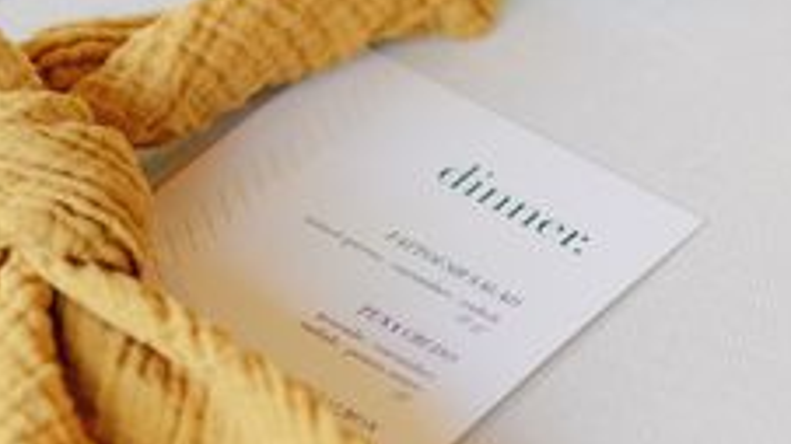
<question>How far is it from the knotted napkin seen at (82, 295) over to the menu card seen at (404, 246)? Tell me briefly.</question>
<answer>Best guess: 92 millimetres.</answer>
<question>Distance of the menu card seen at (404, 246) from the lens? Tell me briefly.</question>
<answer>1092 millimetres or so.</answer>
<question>Depth of the knotted napkin seen at (82, 295) from the viewer? Answer in a sentence.</question>
<answer>I'd estimate 1035 millimetres.</answer>
